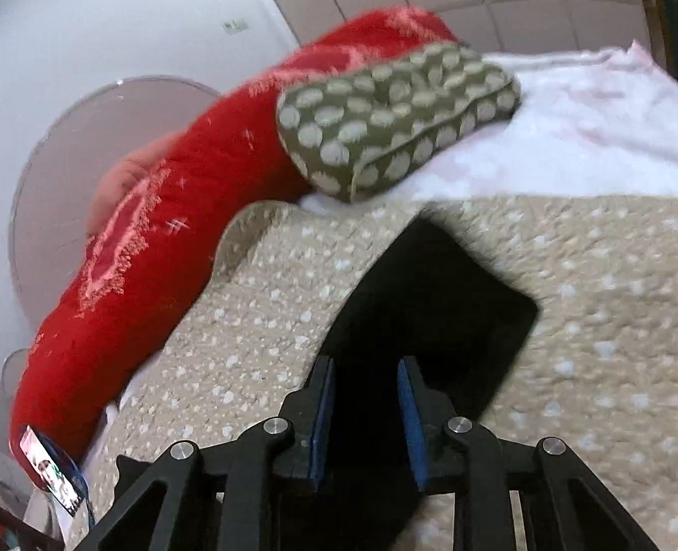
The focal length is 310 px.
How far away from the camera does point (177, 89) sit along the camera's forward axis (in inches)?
47.75

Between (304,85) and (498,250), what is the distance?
0.378m

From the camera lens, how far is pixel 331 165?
1.286ft

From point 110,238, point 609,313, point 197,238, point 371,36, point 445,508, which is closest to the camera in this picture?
point 445,508

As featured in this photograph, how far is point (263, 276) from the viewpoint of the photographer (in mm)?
388

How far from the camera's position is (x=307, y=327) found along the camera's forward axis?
285 mm

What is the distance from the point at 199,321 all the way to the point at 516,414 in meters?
0.384

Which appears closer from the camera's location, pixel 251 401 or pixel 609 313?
pixel 609 313

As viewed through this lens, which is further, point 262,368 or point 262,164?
point 262,164

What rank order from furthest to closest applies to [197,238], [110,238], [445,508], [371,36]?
[371,36]
[110,238]
[197,238]
[445,508]

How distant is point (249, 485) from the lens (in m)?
0.057

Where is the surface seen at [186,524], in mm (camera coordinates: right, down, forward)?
(-36, 55, 47)

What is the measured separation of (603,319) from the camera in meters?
0.155

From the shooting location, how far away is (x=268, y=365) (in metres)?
0.280

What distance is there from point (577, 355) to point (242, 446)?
19.7 centimetres

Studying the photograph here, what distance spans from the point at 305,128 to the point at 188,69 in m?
1.432

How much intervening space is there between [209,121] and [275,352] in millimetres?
431

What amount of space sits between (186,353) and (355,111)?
397 millimetres

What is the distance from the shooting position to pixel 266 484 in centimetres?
5.8

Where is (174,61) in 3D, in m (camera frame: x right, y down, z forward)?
(-0.873, -1.111, 1.167)

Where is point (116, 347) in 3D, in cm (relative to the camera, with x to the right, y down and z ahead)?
(-33.3, 10.1, 36.7)

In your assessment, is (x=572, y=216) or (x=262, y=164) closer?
(x=572, y=216)

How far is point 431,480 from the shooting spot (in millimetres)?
62
